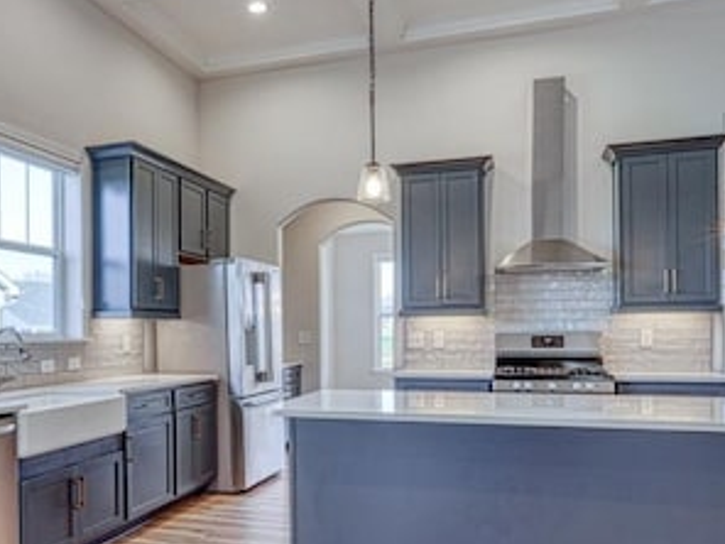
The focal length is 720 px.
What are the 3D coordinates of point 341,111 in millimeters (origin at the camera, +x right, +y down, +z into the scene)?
(-221, -1357, 6369)

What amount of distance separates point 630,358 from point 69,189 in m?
4.30

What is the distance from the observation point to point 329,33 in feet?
20.0

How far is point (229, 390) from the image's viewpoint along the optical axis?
17.4 feet

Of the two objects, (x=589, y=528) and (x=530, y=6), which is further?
(x=530, y=6)

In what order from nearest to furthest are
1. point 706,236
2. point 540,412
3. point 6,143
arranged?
point 540,412
point 6,143
point 706,236

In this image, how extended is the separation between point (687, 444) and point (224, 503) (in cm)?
322

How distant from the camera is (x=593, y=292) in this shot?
19.0 feet

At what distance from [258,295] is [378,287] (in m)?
3.77

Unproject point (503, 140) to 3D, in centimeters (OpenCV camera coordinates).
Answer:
(107, -101, 605)

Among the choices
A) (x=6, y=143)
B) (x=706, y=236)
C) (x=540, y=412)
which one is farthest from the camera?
(x=706, y=236)

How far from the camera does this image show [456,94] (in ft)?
20.2

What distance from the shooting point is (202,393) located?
5.08m

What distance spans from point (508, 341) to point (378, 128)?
2.07 m

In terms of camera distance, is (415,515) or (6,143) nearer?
(415,515)

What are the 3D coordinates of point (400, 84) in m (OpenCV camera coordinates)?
(0.27, -1.54, 6.27)

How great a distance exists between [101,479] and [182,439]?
1.03m

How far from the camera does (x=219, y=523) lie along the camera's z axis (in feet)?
14.6

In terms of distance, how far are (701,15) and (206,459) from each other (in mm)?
4852

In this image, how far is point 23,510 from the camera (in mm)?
3095

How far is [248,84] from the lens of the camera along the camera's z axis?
659cm

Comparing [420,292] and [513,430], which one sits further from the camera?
[420,292]

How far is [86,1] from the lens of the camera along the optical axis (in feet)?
16.4
